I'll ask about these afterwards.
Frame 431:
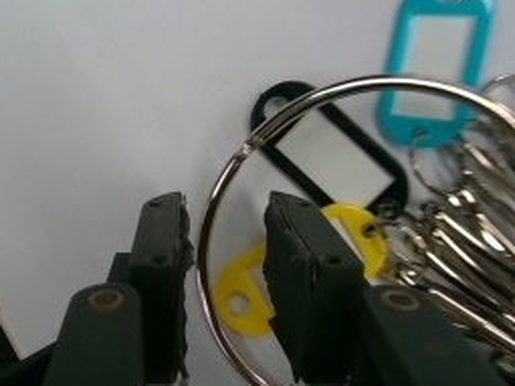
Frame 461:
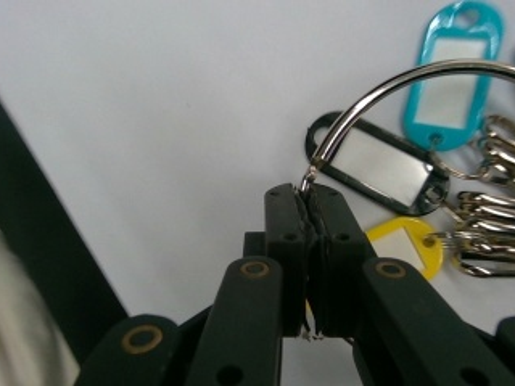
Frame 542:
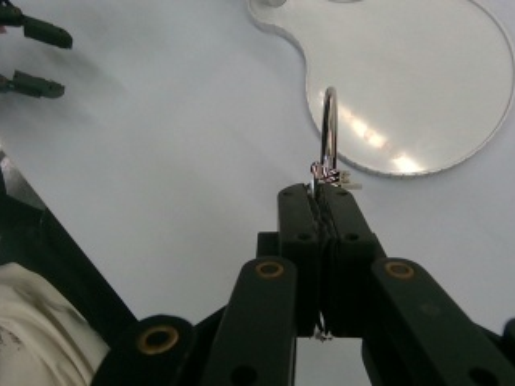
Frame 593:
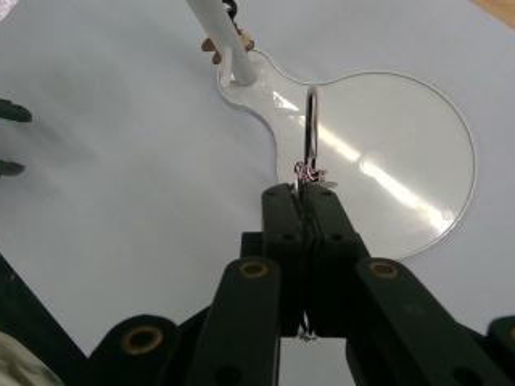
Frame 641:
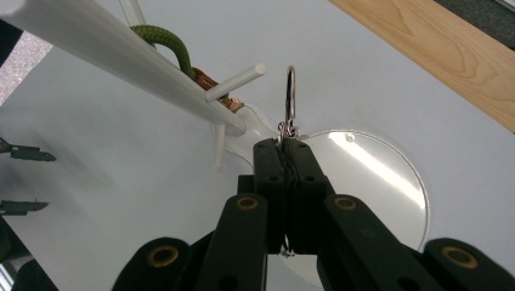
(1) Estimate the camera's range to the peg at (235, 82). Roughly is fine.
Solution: 16cm
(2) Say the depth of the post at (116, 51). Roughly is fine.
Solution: 10cm
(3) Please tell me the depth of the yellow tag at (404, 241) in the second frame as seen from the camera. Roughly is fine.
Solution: 11cm
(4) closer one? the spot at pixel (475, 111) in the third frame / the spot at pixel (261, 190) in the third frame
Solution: The spot at pixel (475, 111) in the third frame
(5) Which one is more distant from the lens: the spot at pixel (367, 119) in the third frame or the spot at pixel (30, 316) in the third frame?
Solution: The spot at pixel (30, 316) in the third frame
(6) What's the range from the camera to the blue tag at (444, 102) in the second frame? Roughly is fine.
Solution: 11cm
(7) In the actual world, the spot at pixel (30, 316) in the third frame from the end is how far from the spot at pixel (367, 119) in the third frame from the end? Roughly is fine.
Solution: 43cm
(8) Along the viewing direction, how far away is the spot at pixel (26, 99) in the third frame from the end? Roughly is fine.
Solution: 42cm
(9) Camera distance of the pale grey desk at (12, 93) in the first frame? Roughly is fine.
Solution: 12cm
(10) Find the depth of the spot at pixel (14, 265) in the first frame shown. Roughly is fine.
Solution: 12cm
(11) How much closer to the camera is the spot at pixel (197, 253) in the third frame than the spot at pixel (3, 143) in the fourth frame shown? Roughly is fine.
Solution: 6cm
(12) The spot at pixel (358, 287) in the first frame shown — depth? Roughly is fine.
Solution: 7cm
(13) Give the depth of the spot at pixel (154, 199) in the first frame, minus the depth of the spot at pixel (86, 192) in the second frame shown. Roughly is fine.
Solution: -5cm
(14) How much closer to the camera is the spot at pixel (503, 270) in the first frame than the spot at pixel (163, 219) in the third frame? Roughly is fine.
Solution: 24cm
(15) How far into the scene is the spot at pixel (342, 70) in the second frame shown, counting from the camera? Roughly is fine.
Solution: 12cm
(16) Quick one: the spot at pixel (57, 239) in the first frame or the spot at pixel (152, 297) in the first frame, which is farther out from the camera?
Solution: The spot at pixel (57, 239) in the first frame
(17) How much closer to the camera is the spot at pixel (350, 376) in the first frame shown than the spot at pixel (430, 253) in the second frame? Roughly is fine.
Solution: 3cm
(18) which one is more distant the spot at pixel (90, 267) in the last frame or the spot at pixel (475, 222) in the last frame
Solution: The spot at pixel (90, 267) in the last frame
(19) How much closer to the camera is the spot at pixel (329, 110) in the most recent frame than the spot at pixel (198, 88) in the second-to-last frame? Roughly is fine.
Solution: 6cm
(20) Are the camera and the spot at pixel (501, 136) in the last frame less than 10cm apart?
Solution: No
